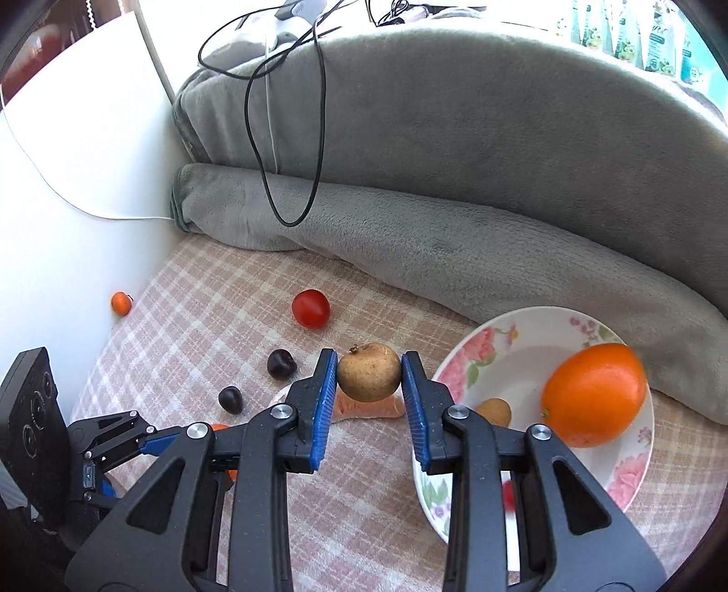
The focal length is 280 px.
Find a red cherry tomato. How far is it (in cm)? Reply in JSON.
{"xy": [312, 311], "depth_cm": 22.2}
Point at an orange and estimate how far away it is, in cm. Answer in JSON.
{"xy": [595, 393], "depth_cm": 10.5}
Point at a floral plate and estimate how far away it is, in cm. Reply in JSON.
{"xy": [506, 360], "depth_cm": 17.0}
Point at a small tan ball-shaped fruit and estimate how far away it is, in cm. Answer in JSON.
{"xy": [370, 373], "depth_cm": 10.9}
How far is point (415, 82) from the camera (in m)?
0.140
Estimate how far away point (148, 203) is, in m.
0.315
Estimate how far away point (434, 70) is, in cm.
12.8
